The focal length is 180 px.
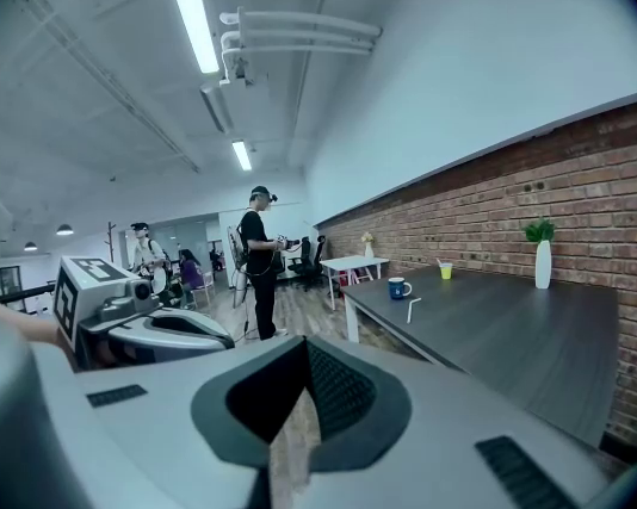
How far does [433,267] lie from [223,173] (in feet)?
17.130

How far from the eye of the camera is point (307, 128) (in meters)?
3.076

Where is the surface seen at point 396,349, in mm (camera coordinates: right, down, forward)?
(717, 869, 1483)

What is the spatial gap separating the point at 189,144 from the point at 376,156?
3.915 meters

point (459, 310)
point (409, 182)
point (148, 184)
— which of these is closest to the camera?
point (459, 310)

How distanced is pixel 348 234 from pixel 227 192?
3588 mm

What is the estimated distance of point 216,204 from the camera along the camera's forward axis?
4.365 meters

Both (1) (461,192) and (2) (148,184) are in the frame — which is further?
(2) (148,184)

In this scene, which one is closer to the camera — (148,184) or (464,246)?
(464,246)

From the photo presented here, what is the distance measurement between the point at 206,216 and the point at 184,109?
295.6 cm

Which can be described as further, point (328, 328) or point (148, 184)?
point (148, 184)

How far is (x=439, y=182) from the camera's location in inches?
44.99

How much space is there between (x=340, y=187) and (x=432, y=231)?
168.8 cm

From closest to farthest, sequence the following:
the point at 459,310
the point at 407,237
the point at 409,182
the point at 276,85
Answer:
the point at 459,310
the point at 409,182
the point at 407,237
the point at 276,85

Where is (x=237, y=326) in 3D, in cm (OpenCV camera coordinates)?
(-116.2, 105.6, 238.6)

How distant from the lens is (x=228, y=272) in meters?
4.669

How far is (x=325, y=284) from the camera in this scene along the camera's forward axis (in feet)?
13.645

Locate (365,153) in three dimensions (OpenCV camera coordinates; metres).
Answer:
(0.532, -1.113, 1.799)

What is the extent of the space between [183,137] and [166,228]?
2.909 meters

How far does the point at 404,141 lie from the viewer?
3.977ft

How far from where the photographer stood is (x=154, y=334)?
10.6 cm

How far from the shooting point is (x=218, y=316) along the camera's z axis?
2.762m

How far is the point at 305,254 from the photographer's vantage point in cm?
479.9
